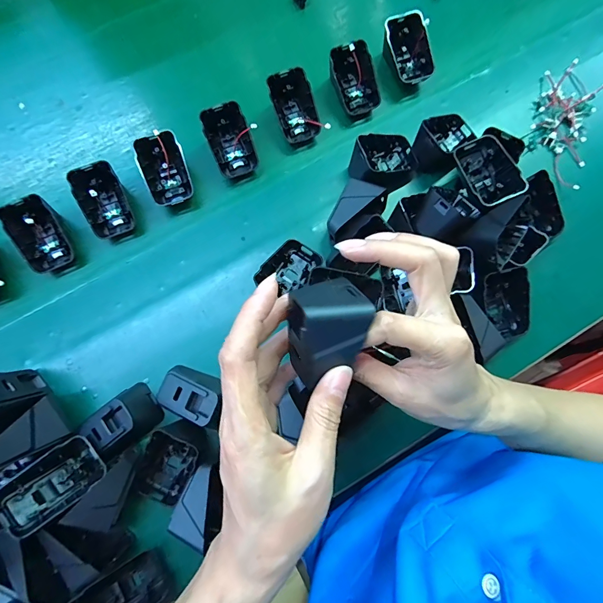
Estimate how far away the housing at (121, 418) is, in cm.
31.3
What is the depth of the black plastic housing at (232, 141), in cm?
37.6
